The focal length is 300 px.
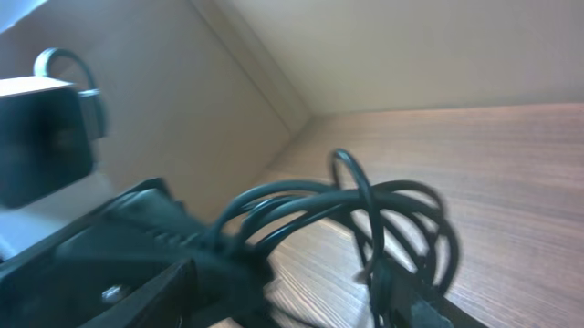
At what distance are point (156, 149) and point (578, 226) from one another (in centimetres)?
93.3

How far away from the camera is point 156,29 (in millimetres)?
867

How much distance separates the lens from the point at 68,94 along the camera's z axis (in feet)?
0.41

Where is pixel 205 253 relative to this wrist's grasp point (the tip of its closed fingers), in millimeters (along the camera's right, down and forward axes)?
(-32, 0, 20)

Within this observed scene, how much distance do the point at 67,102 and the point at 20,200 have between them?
0.04 meters

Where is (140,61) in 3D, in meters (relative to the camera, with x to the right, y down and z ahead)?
(-0.431, -0.298, 0.857)

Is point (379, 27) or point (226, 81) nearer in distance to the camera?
point (379, 27)

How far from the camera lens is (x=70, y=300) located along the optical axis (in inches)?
4.55

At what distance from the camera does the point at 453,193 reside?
0.51 m

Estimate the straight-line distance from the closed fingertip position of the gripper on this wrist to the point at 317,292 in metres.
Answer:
0.49

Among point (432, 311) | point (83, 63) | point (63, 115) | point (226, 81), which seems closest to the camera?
point (432, 311)

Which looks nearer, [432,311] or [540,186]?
[432,311]

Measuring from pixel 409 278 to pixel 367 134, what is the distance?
29.98 inches

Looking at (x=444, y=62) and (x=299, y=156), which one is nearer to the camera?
(x=444, y=62)

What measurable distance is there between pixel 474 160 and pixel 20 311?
0.61 metres

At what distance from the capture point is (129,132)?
85.8 cm

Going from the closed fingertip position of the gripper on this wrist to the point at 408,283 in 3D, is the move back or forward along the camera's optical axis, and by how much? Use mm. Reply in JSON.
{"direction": "back", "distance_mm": 21}

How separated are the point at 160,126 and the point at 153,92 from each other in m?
0.10

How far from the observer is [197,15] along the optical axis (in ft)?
2.98

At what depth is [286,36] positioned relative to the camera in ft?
2.88

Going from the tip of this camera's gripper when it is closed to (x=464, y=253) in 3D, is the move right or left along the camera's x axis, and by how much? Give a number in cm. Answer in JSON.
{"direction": "right", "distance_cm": 25.5}

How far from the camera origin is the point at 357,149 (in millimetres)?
784

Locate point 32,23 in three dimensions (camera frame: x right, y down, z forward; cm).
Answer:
(-65.4, -35.8, 74.9)

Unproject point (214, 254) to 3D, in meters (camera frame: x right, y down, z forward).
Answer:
(-0.029, 0.035, 0.114)

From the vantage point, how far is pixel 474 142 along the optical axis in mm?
558

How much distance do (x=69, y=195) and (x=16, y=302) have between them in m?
0.05

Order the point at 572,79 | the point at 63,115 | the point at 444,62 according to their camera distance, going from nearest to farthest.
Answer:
the point at 63,115
the point at 572,79
the point at 444,62
